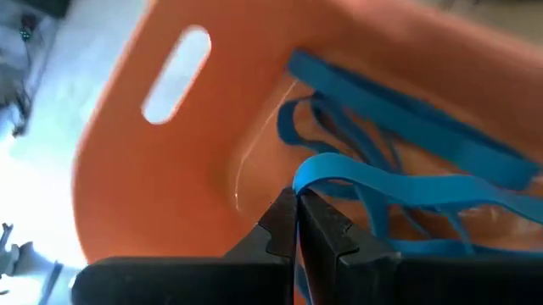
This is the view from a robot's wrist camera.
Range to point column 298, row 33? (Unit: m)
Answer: That's 0.174 meters.
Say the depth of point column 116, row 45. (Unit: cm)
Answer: Point column 116, row 45 sits about 174.4 centimeters away.
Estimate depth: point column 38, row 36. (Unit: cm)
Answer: I'd estimate 219.3 centimeters.
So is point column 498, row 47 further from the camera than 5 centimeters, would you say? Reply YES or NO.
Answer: YES
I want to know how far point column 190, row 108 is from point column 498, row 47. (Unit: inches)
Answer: About 6.0 inches.
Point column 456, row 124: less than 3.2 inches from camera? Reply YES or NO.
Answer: NO
